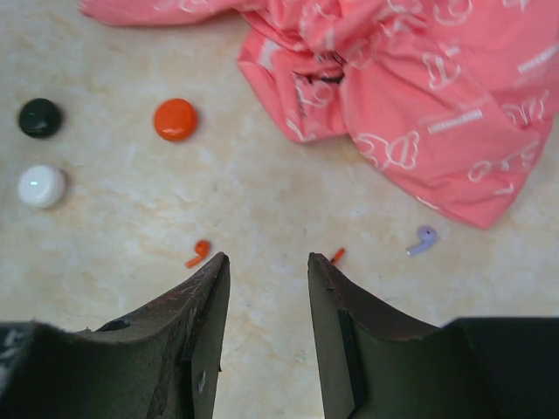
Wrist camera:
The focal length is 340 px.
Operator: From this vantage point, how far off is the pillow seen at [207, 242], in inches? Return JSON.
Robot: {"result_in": null}
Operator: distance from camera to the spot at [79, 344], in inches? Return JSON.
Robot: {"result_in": 1.5}
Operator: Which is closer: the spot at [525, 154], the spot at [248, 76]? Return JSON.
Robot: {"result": "spot at [525, 154]"}
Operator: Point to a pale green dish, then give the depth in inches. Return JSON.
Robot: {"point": null, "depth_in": null}
